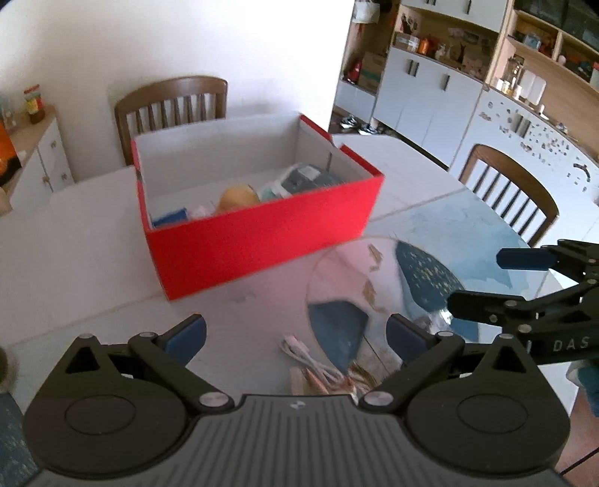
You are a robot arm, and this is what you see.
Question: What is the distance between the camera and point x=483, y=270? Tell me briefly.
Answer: The scene depth at point x=483, y=270 is 39.6 centimeters.

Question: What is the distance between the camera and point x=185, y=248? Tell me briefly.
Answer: The scene depth at point x=185, y=248 is 24.1 centimeters.

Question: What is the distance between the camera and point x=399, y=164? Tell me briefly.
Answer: The scene depth at point x=399, y=164 is 59.6 centimeters.

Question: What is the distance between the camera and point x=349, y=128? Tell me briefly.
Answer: The scene depth at point x=349, y=128 is 260.4 centimeters.

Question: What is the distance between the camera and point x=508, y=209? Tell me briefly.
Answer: The scene depth at point x=508, y=209 is 88.3 centimeters.

